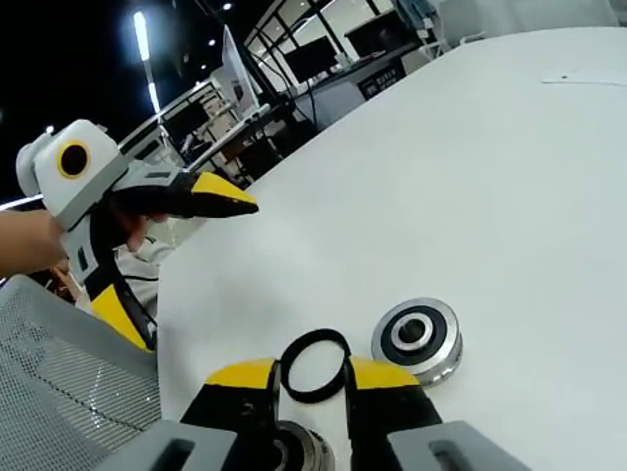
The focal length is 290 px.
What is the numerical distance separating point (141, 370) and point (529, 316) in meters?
0.332

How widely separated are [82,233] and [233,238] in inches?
9.08

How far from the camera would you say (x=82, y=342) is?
211 millimetres

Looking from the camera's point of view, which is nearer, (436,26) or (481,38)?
(481,38)

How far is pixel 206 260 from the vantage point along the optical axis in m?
0.381

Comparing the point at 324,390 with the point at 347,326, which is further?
the point at 347,326

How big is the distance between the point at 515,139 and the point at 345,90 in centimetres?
201.9

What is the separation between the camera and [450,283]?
0.149m

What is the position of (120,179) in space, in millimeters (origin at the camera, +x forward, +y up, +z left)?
(194, 45, 160)

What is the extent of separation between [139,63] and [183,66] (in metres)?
3.643

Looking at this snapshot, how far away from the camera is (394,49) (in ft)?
6.428

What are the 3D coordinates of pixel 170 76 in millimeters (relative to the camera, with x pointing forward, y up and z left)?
(3845, 2701, 2425)

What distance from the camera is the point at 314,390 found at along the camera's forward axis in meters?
0.136

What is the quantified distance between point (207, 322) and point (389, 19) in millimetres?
3242

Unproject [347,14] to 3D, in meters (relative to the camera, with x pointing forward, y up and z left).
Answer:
(3.064, 3.063, -0.509)

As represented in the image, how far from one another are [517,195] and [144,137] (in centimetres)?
572.8

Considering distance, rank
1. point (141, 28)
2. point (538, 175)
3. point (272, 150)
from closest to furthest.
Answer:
point (538, 175)
point (141, 28)
point (272, 150)

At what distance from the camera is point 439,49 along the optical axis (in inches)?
70.80

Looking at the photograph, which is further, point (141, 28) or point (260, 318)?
point (141, 28)

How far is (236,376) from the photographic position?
0.084 metres

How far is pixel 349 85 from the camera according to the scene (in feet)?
6.201

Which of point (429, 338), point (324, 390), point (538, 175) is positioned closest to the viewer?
point (429, 338)

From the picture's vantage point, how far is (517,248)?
0.135m
